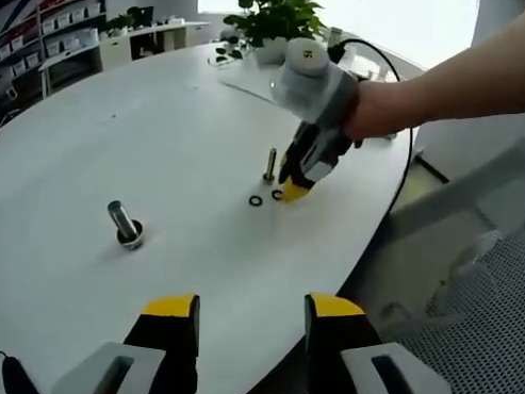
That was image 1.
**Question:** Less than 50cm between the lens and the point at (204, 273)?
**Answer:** Yes.

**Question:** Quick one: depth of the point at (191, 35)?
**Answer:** Approx. 248.9cm.

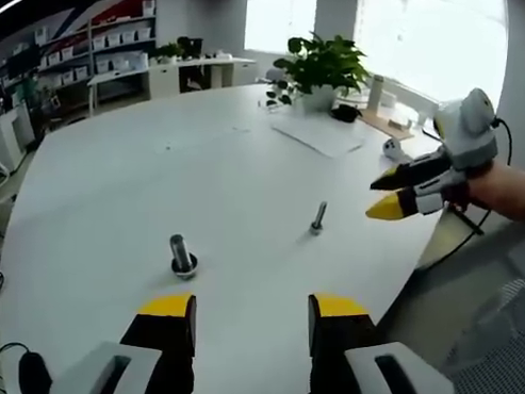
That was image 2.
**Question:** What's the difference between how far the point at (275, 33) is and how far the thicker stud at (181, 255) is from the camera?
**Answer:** Approx. 290.5cm.

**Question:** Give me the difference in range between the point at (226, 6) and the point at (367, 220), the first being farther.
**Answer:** Approx. 327.7cm.

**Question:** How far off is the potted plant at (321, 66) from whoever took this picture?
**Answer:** Approx. 79.0cm.

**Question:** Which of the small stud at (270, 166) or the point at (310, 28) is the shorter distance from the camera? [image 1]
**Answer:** The small stud at (270, 166).

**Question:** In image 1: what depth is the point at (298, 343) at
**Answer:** Approx. 20.0cm.

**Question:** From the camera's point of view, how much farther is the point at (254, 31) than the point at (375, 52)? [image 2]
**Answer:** Approx. 138.2cm.

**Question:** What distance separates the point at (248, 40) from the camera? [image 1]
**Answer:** Approx. 72.9cm.

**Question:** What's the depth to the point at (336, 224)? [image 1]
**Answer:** Approx. 30.7cm.

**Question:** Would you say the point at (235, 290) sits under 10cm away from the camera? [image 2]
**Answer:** No.

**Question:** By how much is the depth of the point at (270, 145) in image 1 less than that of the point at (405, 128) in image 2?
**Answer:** 54.2cm.

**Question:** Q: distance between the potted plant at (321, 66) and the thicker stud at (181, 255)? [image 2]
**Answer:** Approx. 87.8cm.

